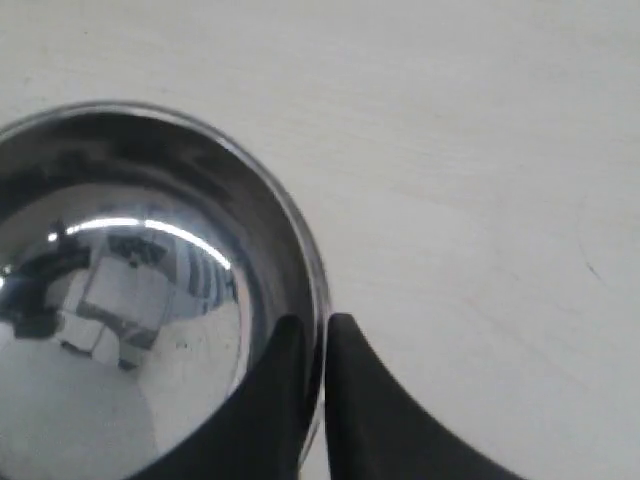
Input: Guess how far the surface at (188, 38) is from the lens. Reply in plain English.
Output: About 26.5 cm from the camera.
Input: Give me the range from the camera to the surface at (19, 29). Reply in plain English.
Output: Around 28.0 cm.
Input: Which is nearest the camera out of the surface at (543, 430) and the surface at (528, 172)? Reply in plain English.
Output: The surface at (543, 430), by the look of it.
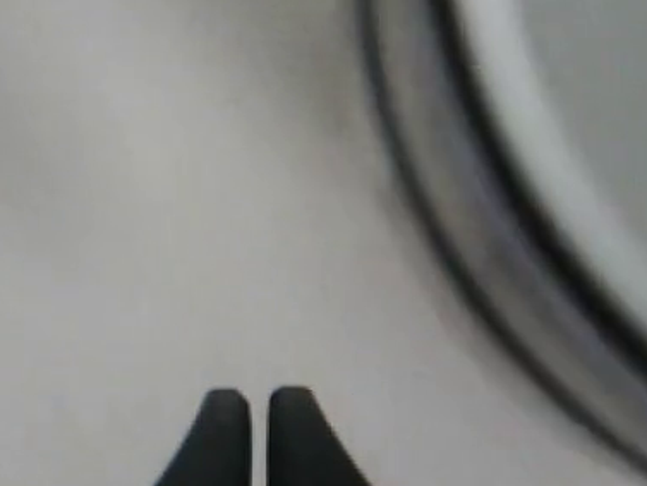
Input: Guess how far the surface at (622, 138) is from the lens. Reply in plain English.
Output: About 16.6 cm from the camera.
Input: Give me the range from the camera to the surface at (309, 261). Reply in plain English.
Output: Around 15.8 cm.
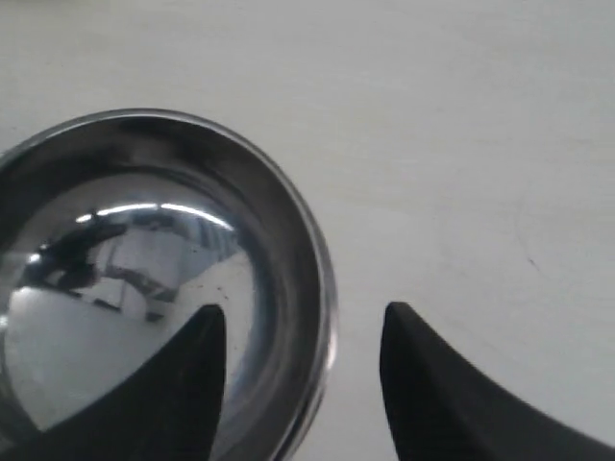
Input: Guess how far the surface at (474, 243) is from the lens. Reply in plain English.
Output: About 21.8 cm from the camera.
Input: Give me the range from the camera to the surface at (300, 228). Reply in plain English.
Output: Around 21.5 cm.
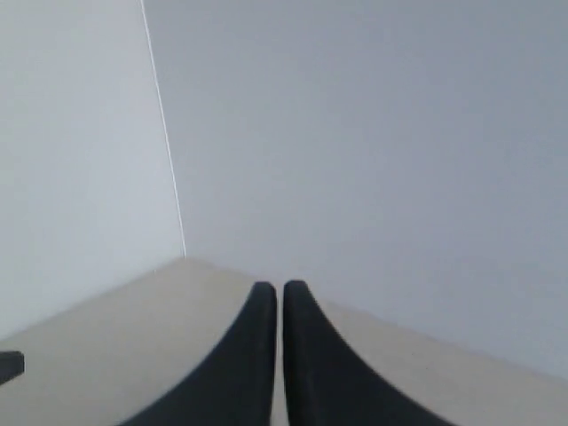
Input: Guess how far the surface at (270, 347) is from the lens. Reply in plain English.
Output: About 8.4 cm from the camera.
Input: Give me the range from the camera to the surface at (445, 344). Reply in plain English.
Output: Around 73.5 cm.
